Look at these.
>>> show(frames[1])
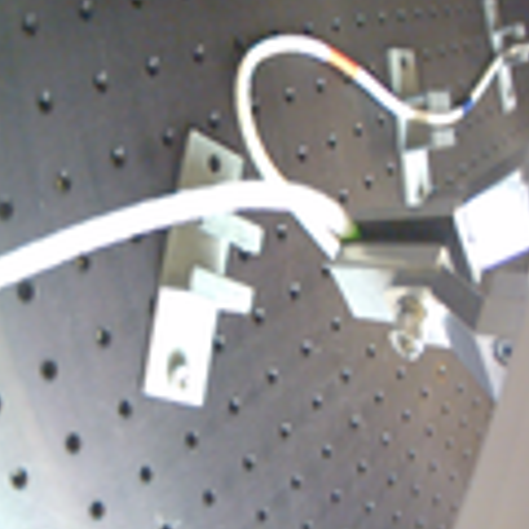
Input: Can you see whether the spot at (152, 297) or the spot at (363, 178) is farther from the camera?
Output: The spot at (363, 178).
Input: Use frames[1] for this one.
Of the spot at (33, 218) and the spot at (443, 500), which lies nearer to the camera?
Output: The spot at (33, 218).
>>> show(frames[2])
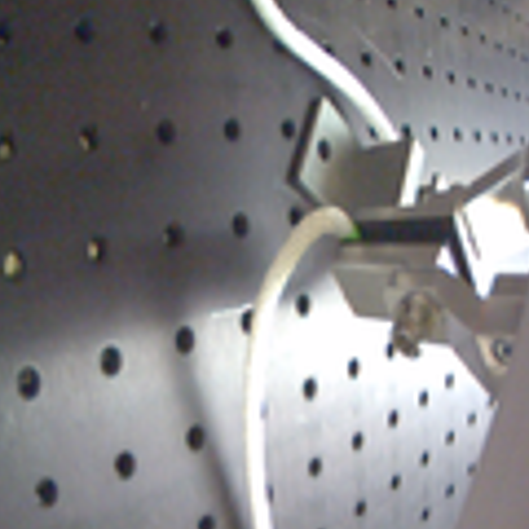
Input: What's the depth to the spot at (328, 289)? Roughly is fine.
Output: 7 in.
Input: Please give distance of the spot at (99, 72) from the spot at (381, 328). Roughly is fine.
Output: 5 in.
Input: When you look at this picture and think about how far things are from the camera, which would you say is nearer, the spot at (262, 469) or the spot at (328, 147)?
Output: The spot at (262, 469).
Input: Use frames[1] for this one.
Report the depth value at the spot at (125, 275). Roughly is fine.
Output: 7 in.
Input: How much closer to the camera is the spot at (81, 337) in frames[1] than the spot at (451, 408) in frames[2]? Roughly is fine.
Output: 2 in.
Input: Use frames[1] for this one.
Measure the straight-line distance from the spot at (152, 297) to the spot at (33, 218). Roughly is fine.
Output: 2 in.
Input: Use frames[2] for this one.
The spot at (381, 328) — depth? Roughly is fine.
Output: 8 in.
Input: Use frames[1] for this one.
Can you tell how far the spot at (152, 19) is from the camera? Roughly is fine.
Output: 7 in.
